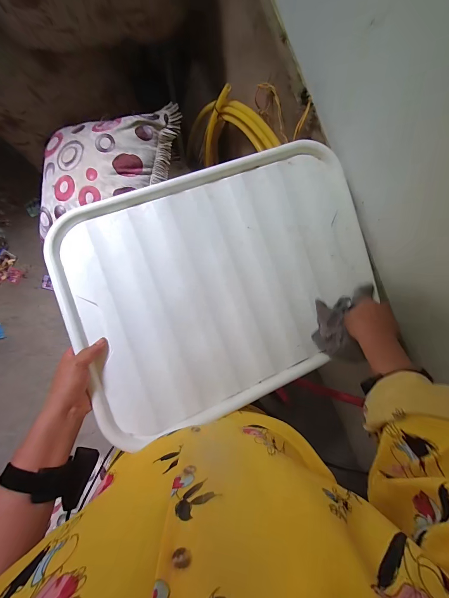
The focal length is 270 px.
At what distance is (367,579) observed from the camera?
146 mm

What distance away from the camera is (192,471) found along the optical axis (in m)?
0.26

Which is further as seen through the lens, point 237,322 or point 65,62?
point 65,62

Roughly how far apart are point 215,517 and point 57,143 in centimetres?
97.1

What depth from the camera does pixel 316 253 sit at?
1.693ft

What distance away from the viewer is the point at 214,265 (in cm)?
47.3

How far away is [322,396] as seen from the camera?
1071 millimetres

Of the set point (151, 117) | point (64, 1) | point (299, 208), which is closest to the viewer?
point (299, 208)

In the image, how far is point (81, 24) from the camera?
0.62 meters

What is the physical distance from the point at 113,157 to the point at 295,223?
540 millimetres

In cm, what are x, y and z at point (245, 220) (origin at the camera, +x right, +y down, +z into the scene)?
(3.8, -14.3, 48.7)

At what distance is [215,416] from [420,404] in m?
0.28

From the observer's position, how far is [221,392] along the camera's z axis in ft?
1.47

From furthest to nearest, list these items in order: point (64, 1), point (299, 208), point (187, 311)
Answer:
point (64, 1), point (299, 208), point (187, 311)

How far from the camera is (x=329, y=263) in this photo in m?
0.52

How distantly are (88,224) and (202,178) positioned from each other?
0.689ft

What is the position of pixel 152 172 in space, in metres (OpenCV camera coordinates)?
(-0.212, -0.370, 0.784)

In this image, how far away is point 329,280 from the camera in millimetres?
520

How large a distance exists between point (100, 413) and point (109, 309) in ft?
0.51

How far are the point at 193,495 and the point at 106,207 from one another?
434 mm

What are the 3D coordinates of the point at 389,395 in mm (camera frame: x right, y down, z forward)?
(214, 125, 346)

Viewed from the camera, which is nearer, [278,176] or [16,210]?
[278,176]
